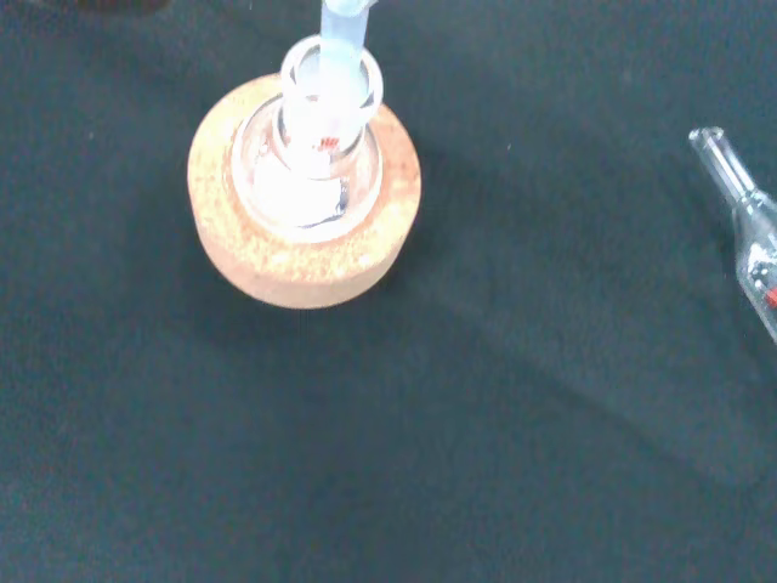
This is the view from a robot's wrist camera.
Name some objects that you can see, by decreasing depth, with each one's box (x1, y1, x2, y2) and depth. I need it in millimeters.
1. clear glass flask: [688, 128, 777, 343], 295 mm
2. round cork ring: [188, 75, 421, 309], 238 mm

